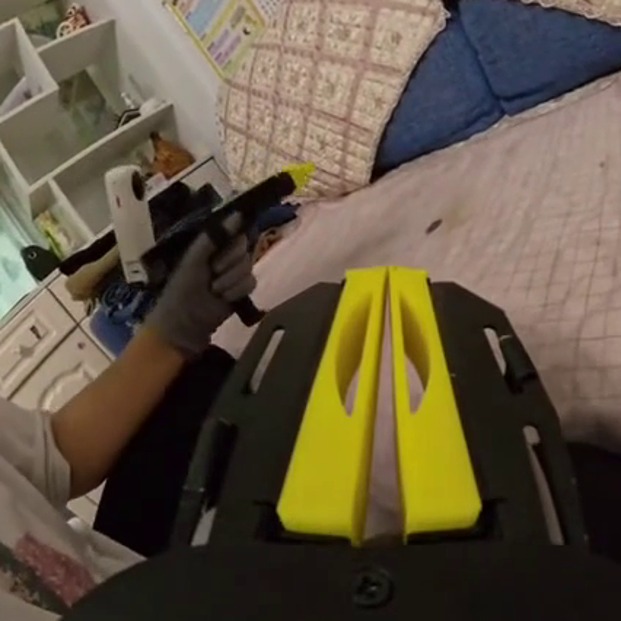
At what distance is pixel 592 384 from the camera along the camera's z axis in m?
0.284

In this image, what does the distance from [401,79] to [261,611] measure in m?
1.287

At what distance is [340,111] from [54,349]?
1893 millimetres

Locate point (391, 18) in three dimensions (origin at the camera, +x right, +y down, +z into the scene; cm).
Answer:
(21.1, -89.2, 103.3)

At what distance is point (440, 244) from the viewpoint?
2.054 ft

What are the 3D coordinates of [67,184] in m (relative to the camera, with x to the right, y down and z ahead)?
(-1.588, -0.748, 2.345)

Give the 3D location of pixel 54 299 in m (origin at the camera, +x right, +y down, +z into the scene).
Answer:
(-1.427, -0.031, 2.075)

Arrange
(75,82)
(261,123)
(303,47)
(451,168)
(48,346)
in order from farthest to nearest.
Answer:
1. (75,82)
2. (48,346)
3. (261,123)
4. (303,47)
5. (451,168)

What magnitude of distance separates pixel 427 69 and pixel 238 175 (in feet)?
3.733

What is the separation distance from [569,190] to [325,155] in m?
1.049

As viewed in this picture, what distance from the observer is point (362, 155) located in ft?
4.244

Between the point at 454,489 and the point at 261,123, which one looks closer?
the point at 454,489

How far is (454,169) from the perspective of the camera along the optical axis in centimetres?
87.8

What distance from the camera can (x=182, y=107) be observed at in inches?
100.77

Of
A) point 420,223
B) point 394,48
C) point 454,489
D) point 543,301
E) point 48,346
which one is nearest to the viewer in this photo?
point 454,489

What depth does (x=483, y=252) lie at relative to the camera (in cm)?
51.8

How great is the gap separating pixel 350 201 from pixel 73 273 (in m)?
0.991

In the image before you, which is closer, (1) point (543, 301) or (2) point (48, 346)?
(1) point (543, 301)

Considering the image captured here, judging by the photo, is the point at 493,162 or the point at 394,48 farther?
the point at 394,48

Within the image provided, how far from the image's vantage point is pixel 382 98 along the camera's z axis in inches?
45.01

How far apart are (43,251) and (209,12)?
174.5cm

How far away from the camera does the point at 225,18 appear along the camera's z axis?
208.4cm

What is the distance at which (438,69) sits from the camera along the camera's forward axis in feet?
3.324
